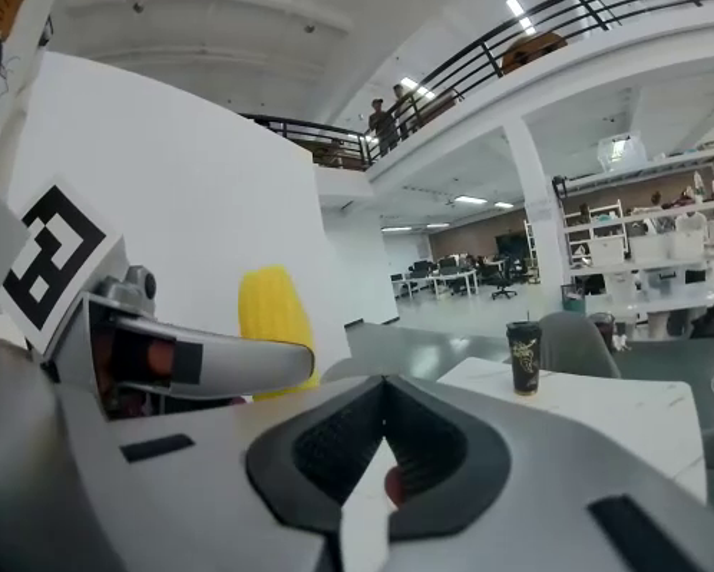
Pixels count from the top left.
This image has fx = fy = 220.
Operator: How far is the spot at (253,343) from me, looking through this camera?
A: 1.4 feet B: 0.7 feet C: 2.9 feet D: 0.3 feet
Robot: D: 0.3 feet
Operator: What is the depth value of the spot at (462,291)?
A: 11.5 feet B: 19.5 feet C: 55.7 feet D: 32.9 feet
Robot: B: 19.5 feet
Operator: How far does the camera sit from the spot at (360,245)?
A: 15.7 feet B: 9.8 feet
Robot: A: 15.7 feet
Operator: Depth to the spot at (532,297), please.
A: 22.8 feet B: 6.5 feet C: 12.2 feet
Robot: C: 12.2 feet
Operator: does the spot at (555,386) exceed 3 feet in distance from the camera
A: No B: Yes
Robot: A: No
Operator: Distance of the spot at (462,291) relative to the spot at (344,125)?
A: 38.0 feet B: 19.2 feet
Robot: B: 19.2 feet
